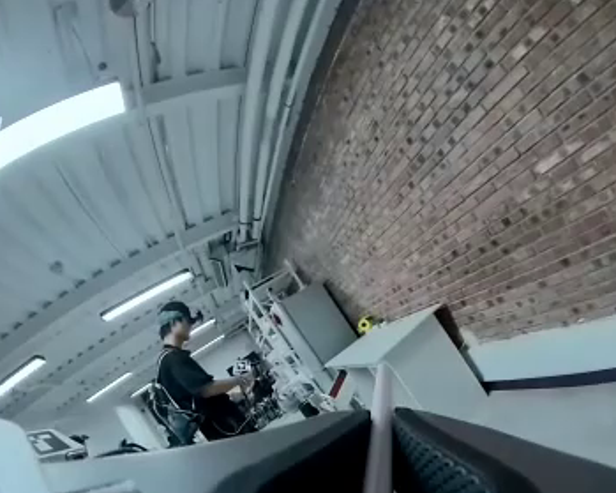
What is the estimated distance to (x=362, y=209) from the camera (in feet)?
6.397

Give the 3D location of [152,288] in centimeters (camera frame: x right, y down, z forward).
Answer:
(-199.4, 48.0, 335.3)

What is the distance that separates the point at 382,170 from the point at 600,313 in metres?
1.455

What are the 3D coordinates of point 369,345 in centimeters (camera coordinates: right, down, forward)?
(43.2, 72.6, 183.6)

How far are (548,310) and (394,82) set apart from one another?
1.453 meters

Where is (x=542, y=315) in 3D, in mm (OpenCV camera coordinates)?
(1169, 326, 975)

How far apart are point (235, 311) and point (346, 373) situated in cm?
438.3

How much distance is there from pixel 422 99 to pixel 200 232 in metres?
2.994

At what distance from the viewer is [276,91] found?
71.77 inches

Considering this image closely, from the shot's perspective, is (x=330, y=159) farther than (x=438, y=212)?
Yes

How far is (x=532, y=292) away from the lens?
1001 millimetres

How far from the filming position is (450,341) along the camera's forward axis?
147.6 centimetres

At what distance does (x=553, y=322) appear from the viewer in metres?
0.929

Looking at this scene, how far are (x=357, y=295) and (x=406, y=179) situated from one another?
1370 millimetres

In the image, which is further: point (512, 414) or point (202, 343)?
point (202, 343)

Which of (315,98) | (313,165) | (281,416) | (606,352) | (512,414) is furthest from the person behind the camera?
(281,416)

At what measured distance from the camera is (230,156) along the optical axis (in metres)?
2.784

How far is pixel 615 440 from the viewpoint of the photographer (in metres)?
0.409

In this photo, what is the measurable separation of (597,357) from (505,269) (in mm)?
669

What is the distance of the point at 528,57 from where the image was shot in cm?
70.4

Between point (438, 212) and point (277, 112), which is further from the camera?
point (277, 112)

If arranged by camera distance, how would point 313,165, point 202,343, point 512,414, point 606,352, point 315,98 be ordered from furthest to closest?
point 202,343 → point 313,165 → point 315,98 → point 512,414 → point 606,352

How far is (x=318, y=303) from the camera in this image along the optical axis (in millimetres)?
2866
